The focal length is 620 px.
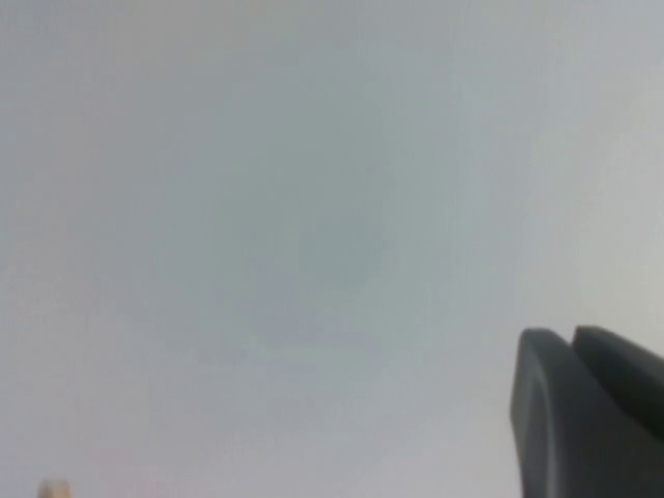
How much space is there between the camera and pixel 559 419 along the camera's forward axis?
0.09m

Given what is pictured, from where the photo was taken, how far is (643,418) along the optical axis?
0.281 ft

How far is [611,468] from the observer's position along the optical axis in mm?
71

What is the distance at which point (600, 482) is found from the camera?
6.8 cm

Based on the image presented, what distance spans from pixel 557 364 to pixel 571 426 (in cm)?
1.8

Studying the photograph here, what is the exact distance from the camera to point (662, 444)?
0.254 ft

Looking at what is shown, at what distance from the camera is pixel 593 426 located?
0.08m

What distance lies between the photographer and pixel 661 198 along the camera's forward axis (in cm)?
35.1

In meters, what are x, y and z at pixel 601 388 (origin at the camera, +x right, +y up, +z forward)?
(0.040, -0.019, 0.092)

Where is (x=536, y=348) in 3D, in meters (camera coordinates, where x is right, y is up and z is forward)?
(0.037, -0.016, 0.109)

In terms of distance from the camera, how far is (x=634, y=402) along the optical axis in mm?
89

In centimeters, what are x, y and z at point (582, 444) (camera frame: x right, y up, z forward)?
(3.1, -2.3, 7.7)

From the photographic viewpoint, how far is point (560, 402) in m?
0.09
